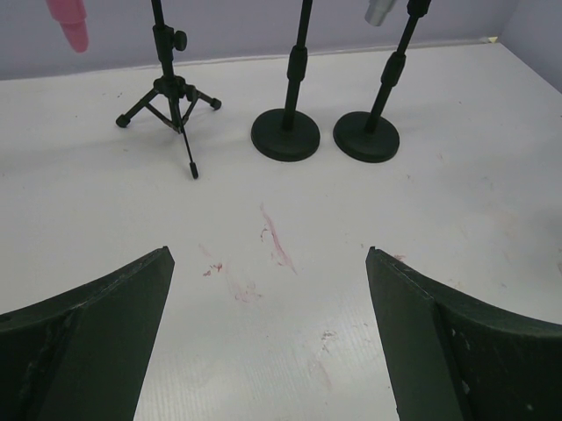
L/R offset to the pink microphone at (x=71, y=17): 20.1 centimetres to the left
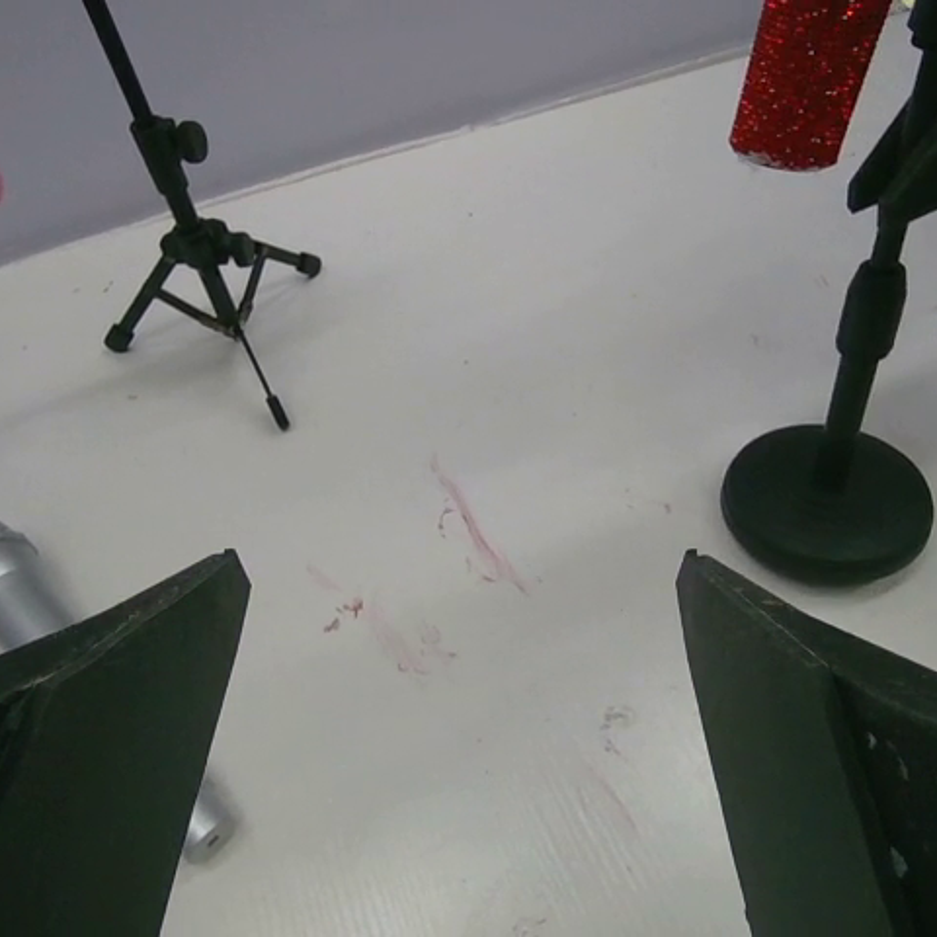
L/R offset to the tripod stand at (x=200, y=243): 17.2 centimetres to the left
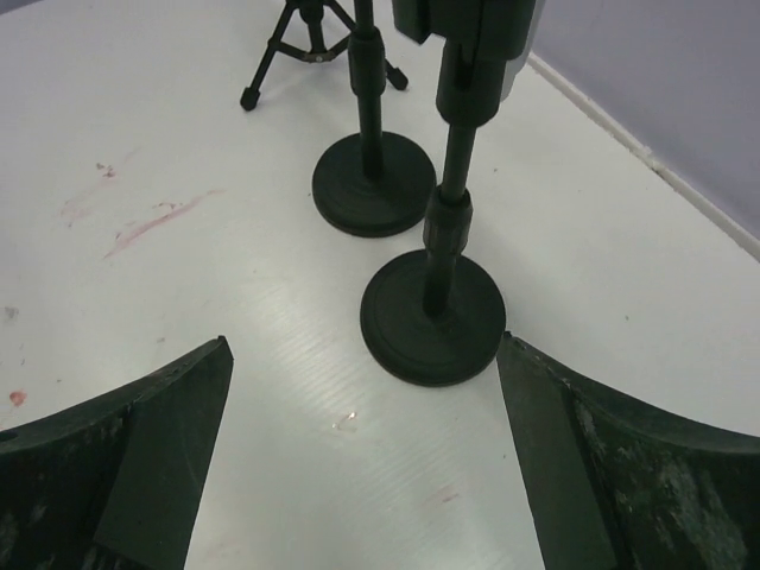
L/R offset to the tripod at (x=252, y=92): 11.8 centimetres to the left
